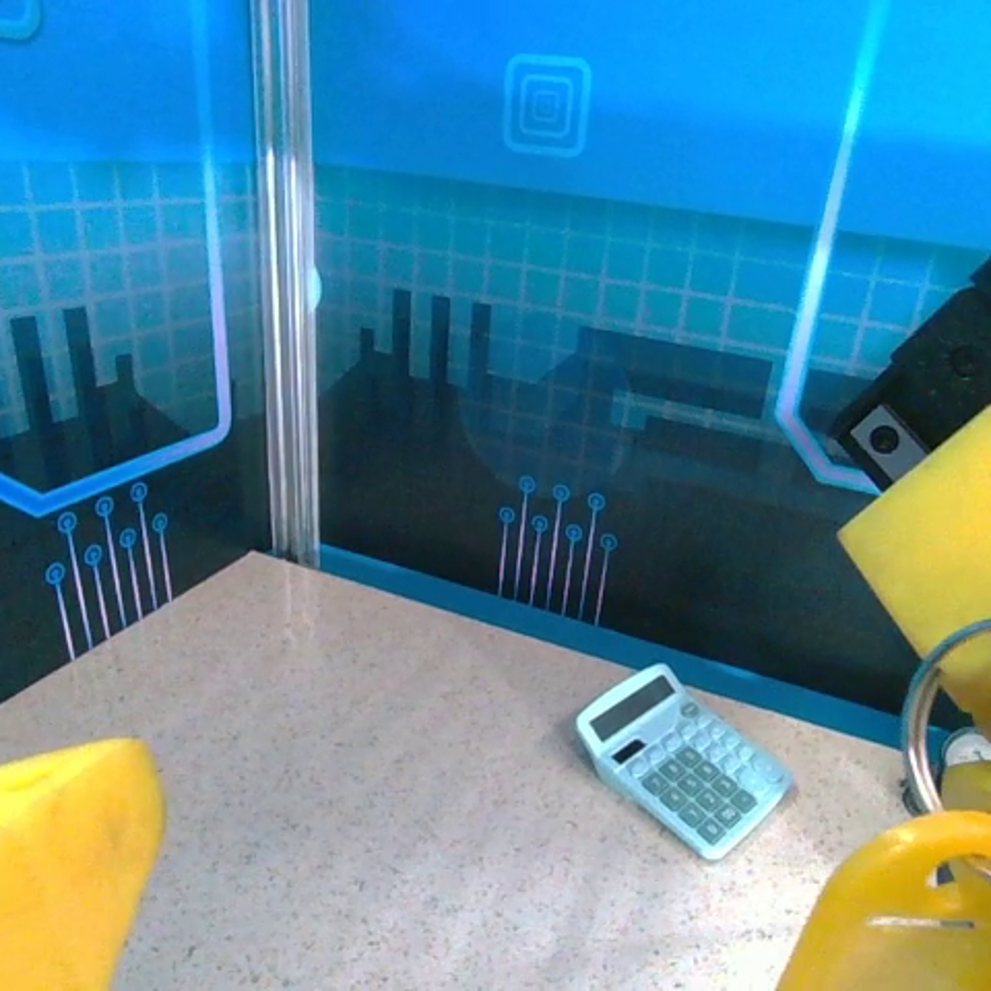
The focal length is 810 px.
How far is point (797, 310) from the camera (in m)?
0.649
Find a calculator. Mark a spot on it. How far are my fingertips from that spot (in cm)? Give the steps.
Where the fingertips would meet: pixel (555, 789), depth ≈ 9.3 cm
Calculator: pixel (657, 744), depth ≈ 62.5 cm
Forward = object depth − fingertip depth = 62.5 − 9.3 = 53.2 cm
Right of the fingertips ≈ 8.6 cm
Down from the fingertips ≈ 16.0 cm
Total distance = √(forward² + right² + down²) = √(53.2² + 8.6² + 16.0²) = 56.2 cm
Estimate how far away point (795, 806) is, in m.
0.609
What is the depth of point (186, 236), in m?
0.696
